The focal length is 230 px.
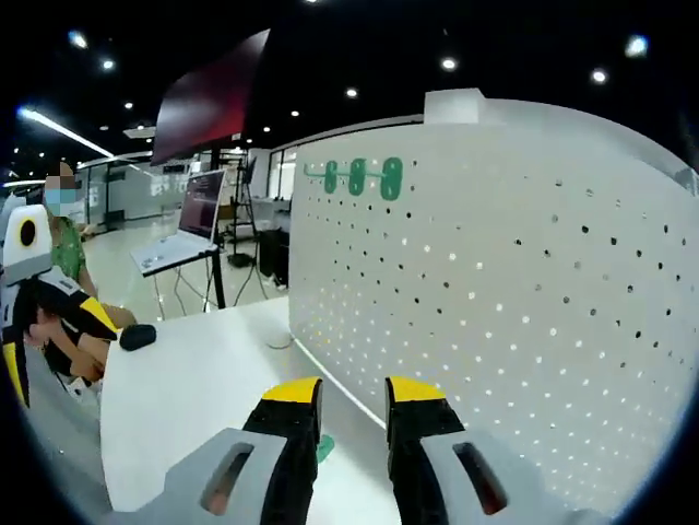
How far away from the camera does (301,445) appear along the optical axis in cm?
5.5

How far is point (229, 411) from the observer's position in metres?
0.254

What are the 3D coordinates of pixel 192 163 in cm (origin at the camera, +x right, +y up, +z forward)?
(-401.0, 267.3, 427.1)

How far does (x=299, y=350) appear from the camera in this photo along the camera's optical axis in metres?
0.423

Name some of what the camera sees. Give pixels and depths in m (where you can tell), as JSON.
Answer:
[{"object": "laptop", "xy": [190, 225], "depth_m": 0.672}, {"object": "black mouse", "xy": [139, 335]}, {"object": "board", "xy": [493, 283], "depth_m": 0.156}]

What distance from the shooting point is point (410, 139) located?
191 millimetres

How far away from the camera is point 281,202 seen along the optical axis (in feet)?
15.453

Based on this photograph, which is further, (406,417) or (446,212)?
(446,212)

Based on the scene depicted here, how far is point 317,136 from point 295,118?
29.46 inches

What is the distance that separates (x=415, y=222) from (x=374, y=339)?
14.6 cm

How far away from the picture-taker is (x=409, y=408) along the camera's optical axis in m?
0.078

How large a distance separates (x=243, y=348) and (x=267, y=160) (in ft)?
19.781

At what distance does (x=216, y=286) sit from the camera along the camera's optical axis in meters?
0.789

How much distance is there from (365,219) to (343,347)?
0.597 feet

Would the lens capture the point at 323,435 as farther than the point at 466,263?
Yes

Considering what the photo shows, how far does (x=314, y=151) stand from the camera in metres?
0.311

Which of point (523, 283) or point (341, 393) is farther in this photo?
point (341, 393)

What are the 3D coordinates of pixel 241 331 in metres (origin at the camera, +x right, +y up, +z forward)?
(-0.242, -0.133, 0.448)
